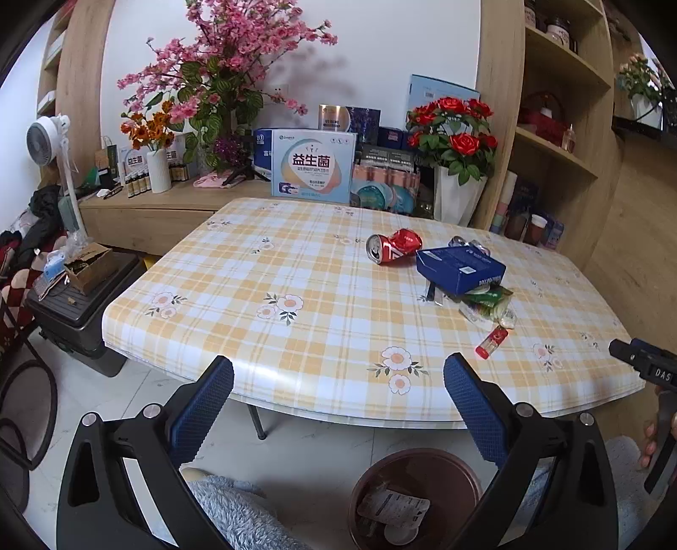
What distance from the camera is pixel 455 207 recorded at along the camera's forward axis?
721 mm

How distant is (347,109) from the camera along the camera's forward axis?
75.1 centimetres

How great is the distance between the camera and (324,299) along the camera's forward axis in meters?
0.397

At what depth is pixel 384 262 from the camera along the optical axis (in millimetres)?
501

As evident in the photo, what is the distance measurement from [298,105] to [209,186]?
1.578 ft

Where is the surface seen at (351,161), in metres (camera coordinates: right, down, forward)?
(0.046, -0.373, 0.752)

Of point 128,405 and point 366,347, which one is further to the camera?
point 128,405

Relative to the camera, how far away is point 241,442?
0.606 meters

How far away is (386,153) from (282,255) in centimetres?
57.4

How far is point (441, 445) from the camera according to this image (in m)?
0.638

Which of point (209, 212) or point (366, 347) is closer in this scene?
point (366, 347)

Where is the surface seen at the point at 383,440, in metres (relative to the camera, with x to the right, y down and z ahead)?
(0.138, 0.470, 0.658)

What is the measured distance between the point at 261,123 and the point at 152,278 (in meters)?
0.894

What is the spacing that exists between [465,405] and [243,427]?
75.4 centimetres

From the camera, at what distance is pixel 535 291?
18.68 inches

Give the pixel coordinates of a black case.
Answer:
(81, 305)

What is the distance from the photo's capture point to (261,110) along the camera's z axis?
0.929 m

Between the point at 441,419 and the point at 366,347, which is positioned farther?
the point at 366,347

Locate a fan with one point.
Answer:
(47,136)
